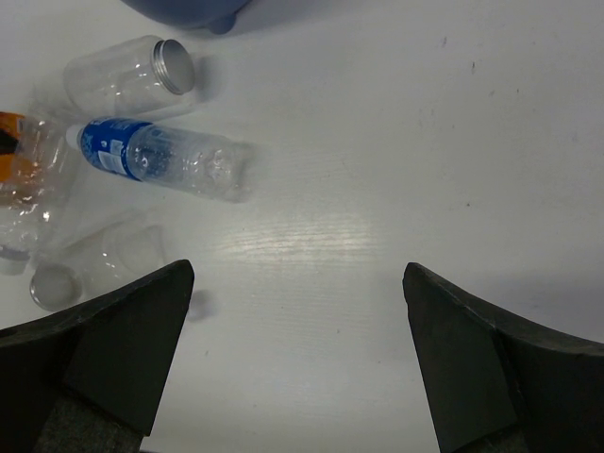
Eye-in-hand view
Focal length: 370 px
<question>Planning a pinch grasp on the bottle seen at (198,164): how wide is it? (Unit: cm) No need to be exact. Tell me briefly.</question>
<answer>The width of the bottle seen at (198,164) is 6cm.</answer>
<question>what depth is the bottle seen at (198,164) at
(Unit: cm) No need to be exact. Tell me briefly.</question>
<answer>From where the picture was taken, the bottle seen at (198,164) is about 35cm away.</answer>
